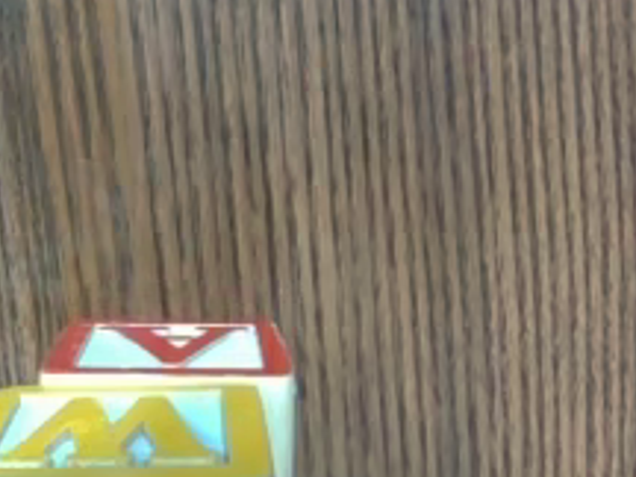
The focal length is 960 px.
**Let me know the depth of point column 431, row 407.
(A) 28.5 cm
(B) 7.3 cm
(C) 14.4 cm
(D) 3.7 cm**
(C)

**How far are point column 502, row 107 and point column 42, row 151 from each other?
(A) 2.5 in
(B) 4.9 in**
(A)

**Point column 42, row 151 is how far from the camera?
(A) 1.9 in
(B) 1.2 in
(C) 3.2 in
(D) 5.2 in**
(D)

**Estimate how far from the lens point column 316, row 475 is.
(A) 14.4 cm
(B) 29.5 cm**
(A)

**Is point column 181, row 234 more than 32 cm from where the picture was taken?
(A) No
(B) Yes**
(A)

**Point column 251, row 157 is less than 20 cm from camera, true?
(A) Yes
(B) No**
(A)

